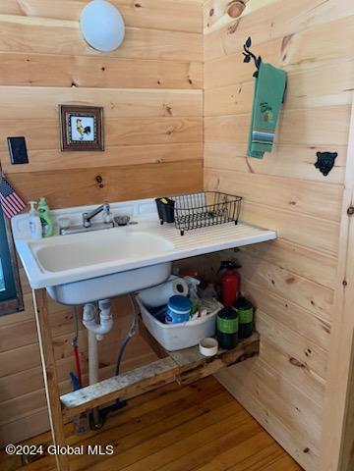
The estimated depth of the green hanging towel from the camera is 2.13 metres.
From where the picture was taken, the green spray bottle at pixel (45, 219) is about 2.38 metres away.
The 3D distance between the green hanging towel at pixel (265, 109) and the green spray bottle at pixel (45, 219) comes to 1.10 metres.
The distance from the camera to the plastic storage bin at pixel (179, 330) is 2.38 metres.
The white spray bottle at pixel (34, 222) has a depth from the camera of 2.34 metres.
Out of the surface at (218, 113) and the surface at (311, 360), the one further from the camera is the surface at (218, 113).
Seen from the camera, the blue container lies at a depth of 2.37 metres.
